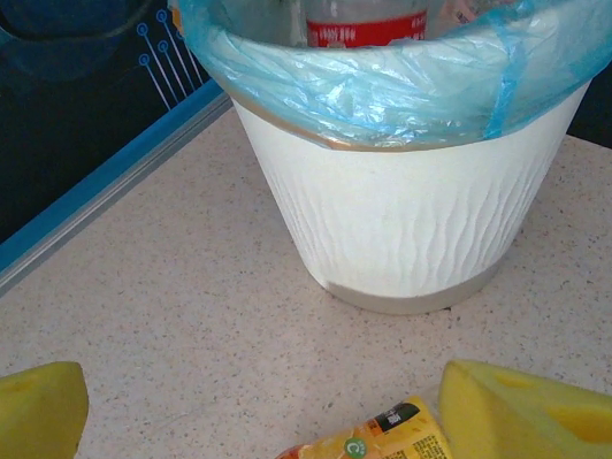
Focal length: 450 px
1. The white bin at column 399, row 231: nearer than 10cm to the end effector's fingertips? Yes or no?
No.
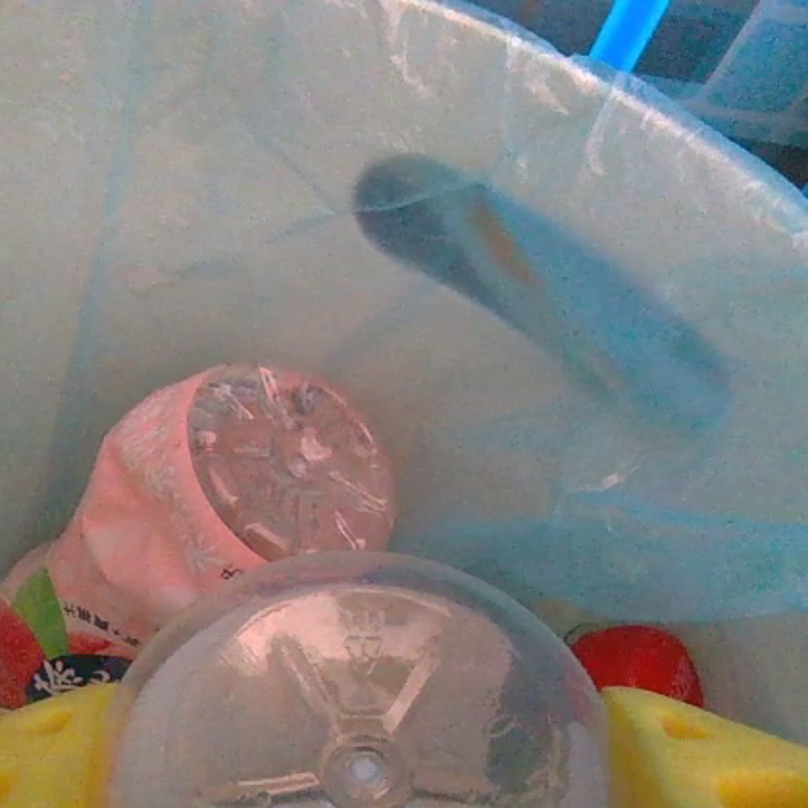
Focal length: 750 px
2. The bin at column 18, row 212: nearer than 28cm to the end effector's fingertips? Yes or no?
Yes.
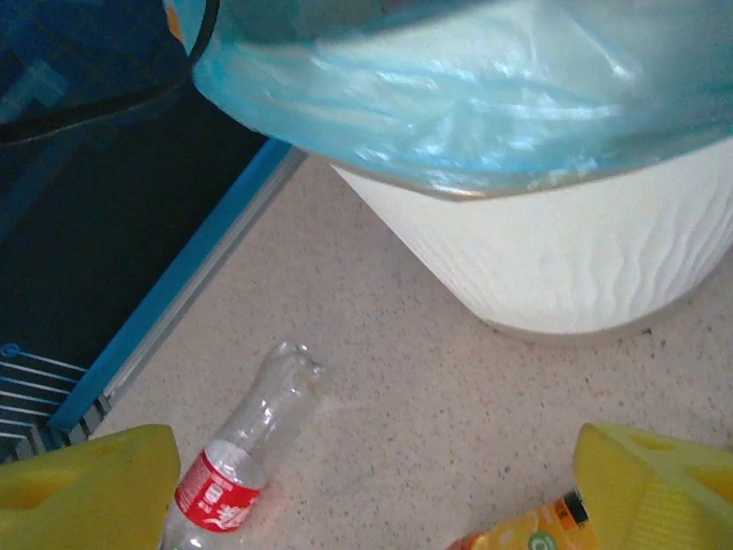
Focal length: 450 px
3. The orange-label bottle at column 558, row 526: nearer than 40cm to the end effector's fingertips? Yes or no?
Yes.
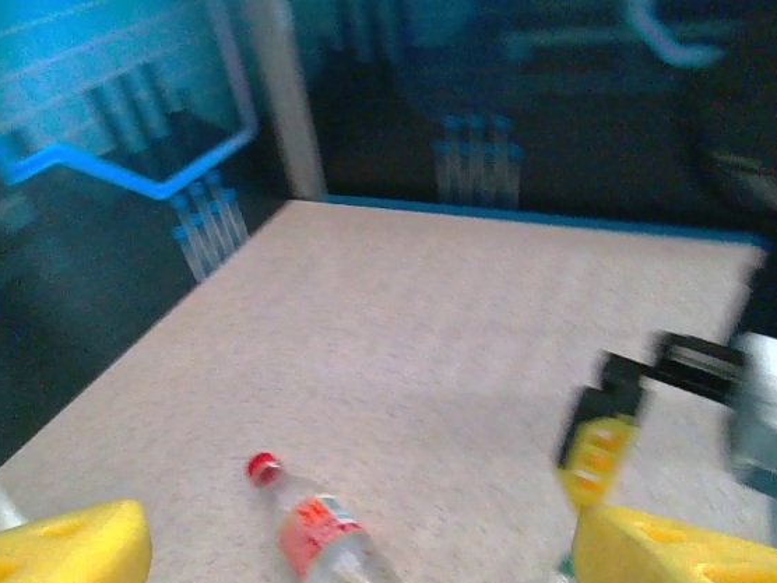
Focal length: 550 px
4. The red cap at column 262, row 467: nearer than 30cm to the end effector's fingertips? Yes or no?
No.
